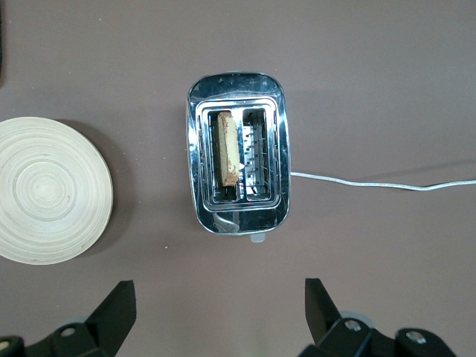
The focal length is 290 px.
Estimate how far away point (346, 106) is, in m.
0.609
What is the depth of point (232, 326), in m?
0.657
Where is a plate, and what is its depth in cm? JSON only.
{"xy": [55, 176], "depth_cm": 59.3}
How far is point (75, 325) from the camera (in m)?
0.109
